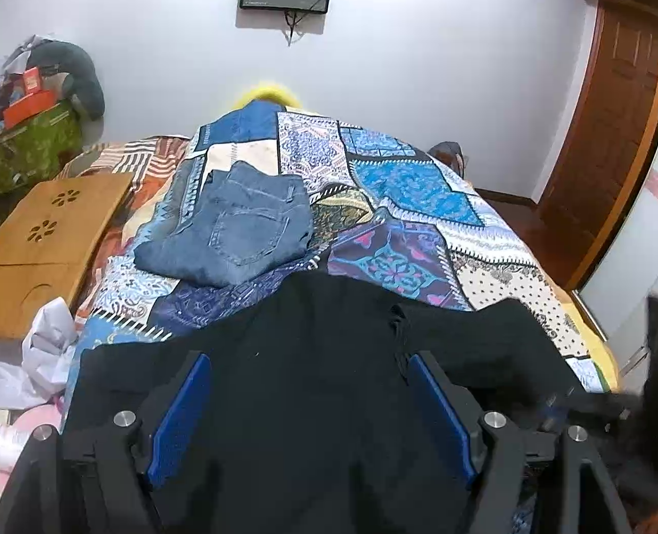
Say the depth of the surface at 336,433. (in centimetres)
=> roughly 18.5 centimetres
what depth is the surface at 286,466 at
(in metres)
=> roughly 0.163 metres
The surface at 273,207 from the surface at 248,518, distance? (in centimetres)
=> roughly 48.1 centimetres
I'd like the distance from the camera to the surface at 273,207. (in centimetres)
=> roughly 54.0 centimetres
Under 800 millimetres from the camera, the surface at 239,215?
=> yes
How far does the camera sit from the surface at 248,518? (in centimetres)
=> roughly 13.4 centimetres
